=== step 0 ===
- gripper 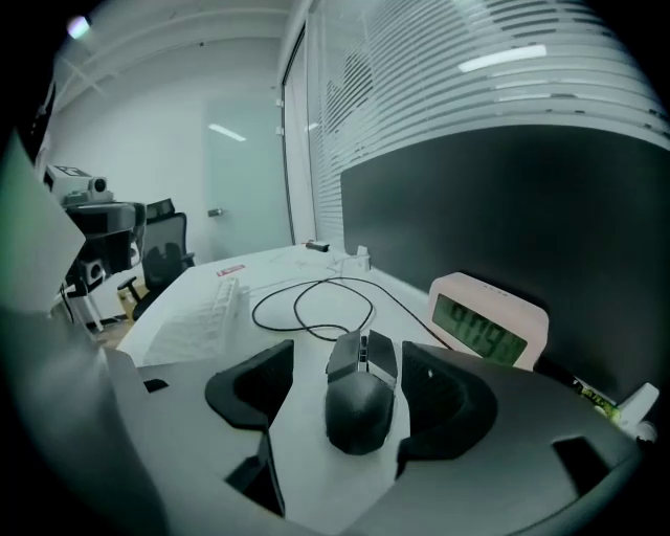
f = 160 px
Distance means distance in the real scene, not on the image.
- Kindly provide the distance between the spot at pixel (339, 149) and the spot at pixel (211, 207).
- 1.602 metres.
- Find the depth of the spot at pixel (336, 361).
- 0.129 metres.
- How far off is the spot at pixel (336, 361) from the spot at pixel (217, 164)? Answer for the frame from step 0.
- 1.970 metres.
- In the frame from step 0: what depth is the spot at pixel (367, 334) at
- 0.197 metres.
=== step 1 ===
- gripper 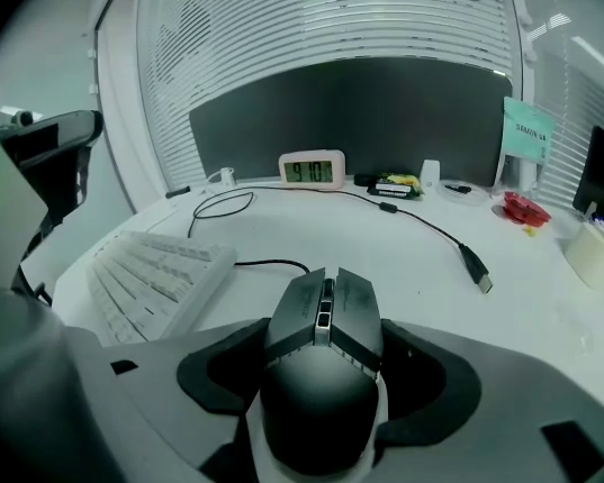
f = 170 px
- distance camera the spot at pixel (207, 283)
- 0.132 metres.
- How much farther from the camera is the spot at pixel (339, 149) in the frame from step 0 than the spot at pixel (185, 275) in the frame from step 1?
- 0.341 metres.
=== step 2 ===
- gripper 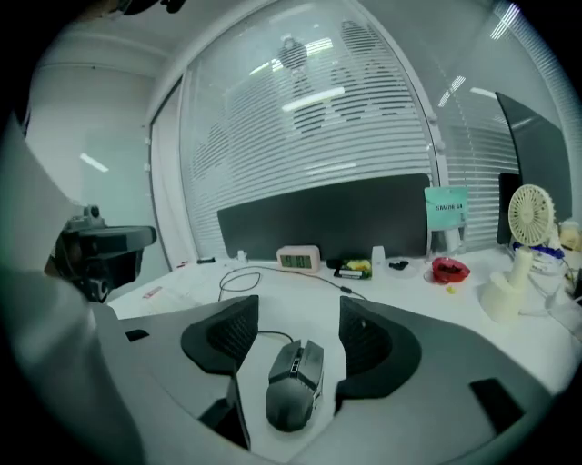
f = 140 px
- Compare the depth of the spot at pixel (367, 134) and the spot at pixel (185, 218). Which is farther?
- The spot at pixel (185, 218).
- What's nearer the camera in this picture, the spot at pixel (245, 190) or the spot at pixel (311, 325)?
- The spot at pixel (311, 325).
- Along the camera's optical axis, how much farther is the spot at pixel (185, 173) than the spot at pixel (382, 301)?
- 0.468 metres.
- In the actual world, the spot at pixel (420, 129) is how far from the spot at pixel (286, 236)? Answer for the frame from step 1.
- 0.314 metres.
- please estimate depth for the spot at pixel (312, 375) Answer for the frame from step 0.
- 0.146 metres.
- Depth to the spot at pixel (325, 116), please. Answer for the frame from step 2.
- 0.387 metres.
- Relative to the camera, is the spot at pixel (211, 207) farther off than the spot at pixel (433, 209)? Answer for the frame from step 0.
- Yes.
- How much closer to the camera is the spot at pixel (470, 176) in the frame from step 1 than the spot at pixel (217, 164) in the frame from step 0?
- 0.950 metres.
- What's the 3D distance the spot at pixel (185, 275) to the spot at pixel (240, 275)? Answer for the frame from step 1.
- 0.057 metres.
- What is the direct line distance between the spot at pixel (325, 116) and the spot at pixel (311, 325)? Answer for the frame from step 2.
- 0.601 metres.
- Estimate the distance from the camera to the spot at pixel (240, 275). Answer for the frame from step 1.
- 0.176 metres.
